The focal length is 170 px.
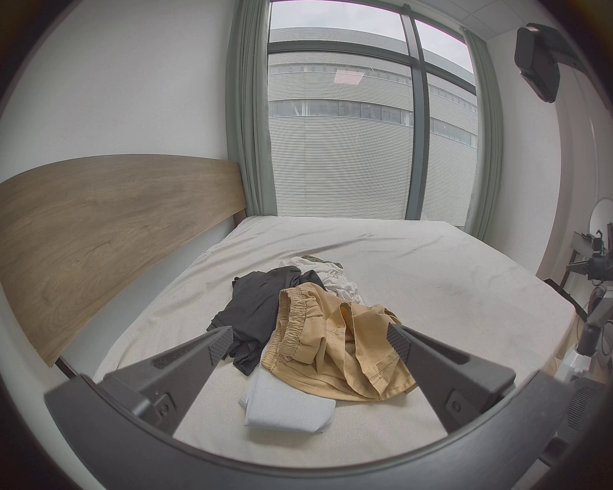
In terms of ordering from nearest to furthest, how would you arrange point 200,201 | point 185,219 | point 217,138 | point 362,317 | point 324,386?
point 324,386 < point 362,317 < point 185,219 < point 200,201 < point 217,138

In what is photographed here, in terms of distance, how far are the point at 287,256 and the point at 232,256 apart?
9.85 inches

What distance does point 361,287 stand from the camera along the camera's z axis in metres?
0.544

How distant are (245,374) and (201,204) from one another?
0.811 m

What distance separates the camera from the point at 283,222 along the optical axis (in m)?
1.238

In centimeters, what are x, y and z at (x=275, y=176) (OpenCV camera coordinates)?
(-27.1, -61.9, 141.7)

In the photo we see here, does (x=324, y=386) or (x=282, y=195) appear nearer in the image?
(x=324, y=386)

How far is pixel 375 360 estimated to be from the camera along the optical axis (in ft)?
0.865

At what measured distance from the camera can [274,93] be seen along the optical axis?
44.82 inches

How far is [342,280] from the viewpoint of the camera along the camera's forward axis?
504 mm

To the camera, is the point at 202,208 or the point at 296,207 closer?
the point at 202,208

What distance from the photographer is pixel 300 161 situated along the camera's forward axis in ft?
4.513

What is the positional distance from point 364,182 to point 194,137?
1.380 m

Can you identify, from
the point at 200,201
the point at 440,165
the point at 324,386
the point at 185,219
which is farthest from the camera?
the point at 440,165

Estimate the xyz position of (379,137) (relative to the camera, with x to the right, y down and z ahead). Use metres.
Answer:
(0.672, -0.990, 1.280)

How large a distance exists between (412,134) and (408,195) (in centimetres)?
61.6

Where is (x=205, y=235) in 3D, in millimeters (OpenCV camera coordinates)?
(-578, -56, 870)

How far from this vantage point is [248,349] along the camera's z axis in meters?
0.299

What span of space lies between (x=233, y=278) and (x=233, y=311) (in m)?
0.216

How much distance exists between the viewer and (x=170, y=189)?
0.545m

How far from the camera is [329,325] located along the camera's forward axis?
1.086 feet

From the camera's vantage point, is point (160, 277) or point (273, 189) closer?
point (160, 277)

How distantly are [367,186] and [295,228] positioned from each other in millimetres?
860
